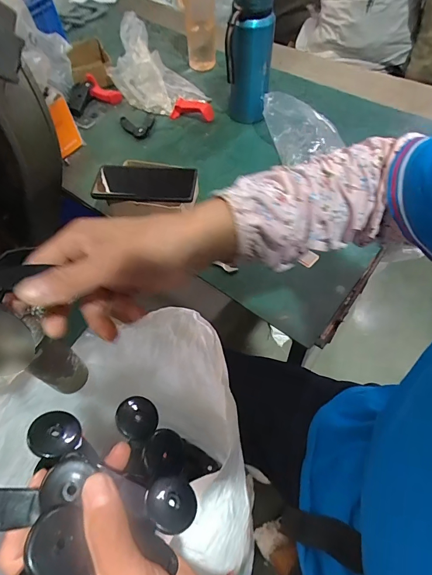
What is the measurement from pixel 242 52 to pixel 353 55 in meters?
1.626

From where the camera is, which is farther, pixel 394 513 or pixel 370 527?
pixel 370 527

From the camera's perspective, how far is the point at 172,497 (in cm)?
24.3

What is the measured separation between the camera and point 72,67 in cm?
67.3

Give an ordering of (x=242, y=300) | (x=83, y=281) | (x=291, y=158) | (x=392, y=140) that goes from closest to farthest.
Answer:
(x=83, y=281)
(x=392, y=140)
(x=242, y=300)
(x=291, y=158)

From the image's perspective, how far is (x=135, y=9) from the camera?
80.8 centimetres

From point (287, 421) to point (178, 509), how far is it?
0.375 m

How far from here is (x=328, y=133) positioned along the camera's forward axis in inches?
27.06

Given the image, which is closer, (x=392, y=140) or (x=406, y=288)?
(x=392, y=140)

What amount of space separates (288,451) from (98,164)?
22.81 inches

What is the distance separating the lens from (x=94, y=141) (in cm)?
69.5

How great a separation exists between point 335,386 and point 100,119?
658 mm

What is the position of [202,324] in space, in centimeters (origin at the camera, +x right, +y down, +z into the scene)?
(-1.6, 4.3, 42.7)

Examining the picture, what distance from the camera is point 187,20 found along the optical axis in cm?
73.3

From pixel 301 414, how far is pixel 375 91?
778 millimetres

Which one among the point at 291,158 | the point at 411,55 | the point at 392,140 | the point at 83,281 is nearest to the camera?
the point at 83,281

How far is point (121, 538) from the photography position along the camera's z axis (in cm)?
20.4

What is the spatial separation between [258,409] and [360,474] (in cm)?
22.9

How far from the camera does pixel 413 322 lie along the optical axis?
1630 millimetres

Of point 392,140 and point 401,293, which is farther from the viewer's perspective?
point 401,293

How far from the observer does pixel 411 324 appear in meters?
1.638

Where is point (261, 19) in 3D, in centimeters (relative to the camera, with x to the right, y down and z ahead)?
(6.8, -40.6, 55.3)

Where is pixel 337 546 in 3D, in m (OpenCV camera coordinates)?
(0.116, 0.249, 0.352)
